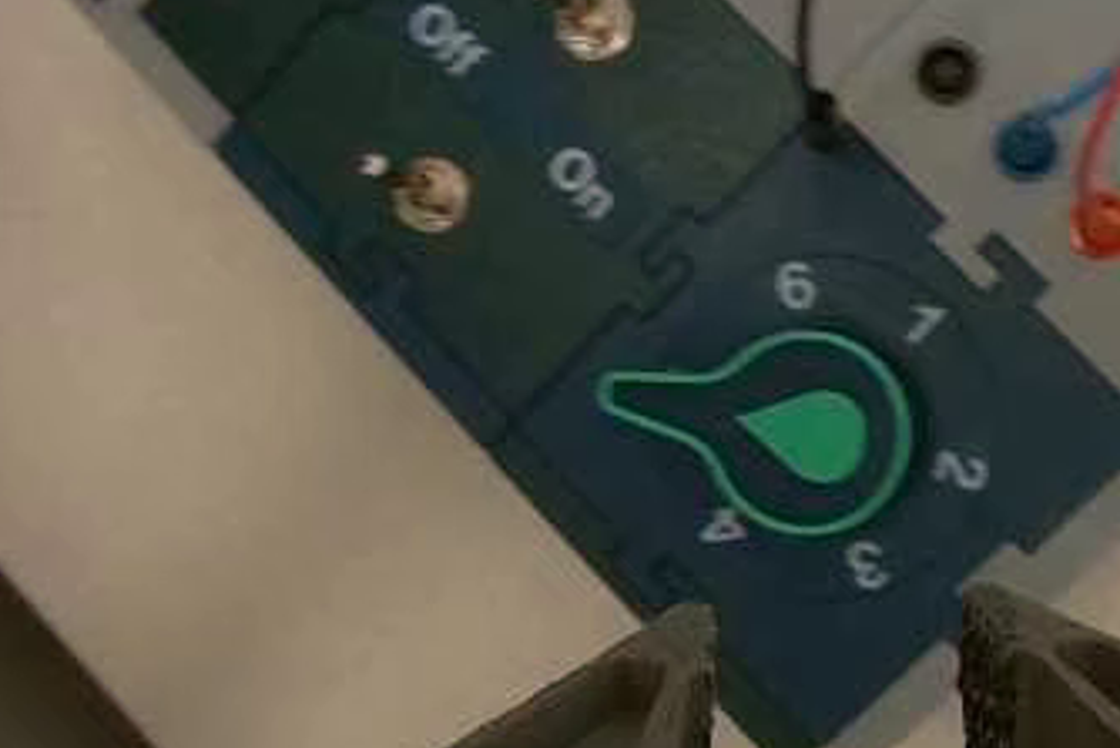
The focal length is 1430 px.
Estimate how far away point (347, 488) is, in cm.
42.8
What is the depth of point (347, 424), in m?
0.427
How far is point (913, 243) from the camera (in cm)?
30.3
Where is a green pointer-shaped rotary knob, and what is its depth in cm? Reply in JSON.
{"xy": [789, 420], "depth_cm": 28.9}
